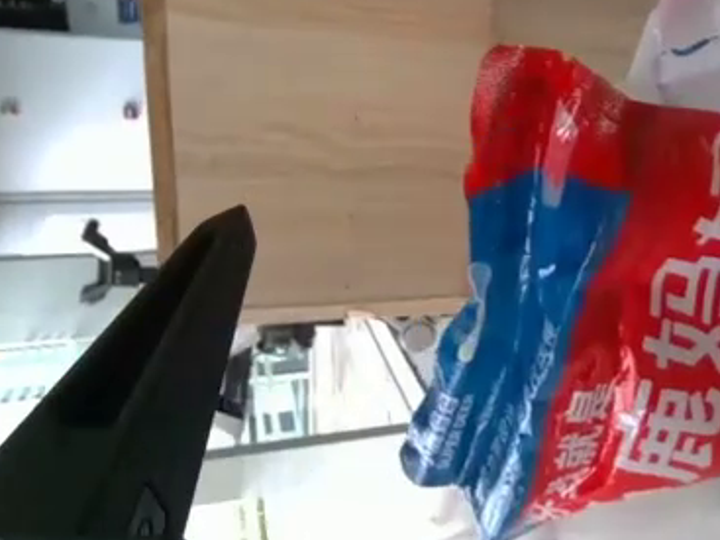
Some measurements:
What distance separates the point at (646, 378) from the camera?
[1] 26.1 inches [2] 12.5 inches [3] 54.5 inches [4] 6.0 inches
4
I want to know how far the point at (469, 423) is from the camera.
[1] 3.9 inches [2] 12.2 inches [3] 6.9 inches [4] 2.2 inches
3
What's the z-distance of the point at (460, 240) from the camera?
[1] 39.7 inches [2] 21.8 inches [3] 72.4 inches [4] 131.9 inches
2
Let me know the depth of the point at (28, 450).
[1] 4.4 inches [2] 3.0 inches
2
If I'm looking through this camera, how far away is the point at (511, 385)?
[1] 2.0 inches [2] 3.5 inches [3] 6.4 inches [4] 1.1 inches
3
